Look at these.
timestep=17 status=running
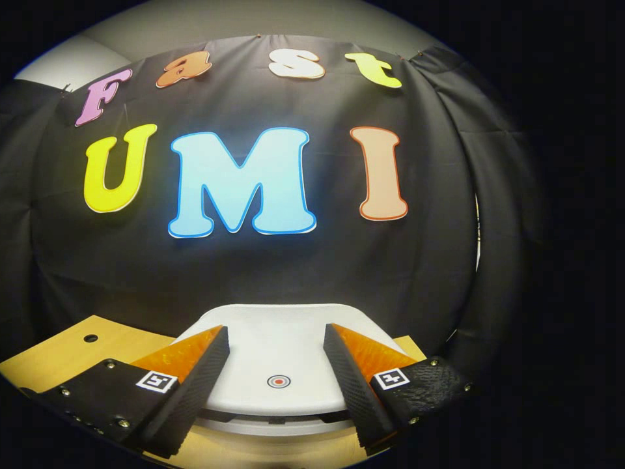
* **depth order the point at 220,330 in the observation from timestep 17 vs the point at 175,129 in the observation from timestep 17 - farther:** the point at 175,129 in the observation from timestep 17
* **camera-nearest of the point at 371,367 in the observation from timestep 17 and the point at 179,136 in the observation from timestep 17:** the point at 371,367 in the observation from timestep 17
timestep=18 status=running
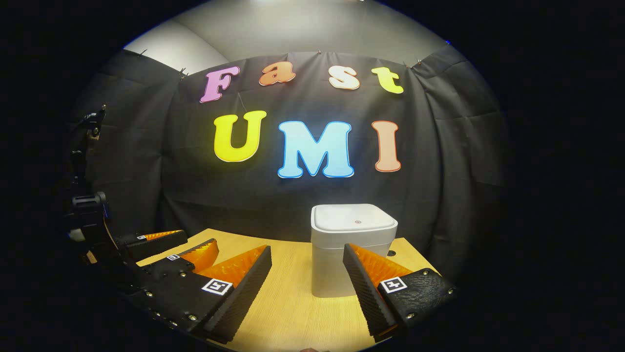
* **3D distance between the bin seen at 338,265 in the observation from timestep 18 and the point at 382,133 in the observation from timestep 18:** 708 millimetres
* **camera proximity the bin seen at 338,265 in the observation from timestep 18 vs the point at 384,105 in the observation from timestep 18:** the bin seen at 338,265 in the observation from timestep 18
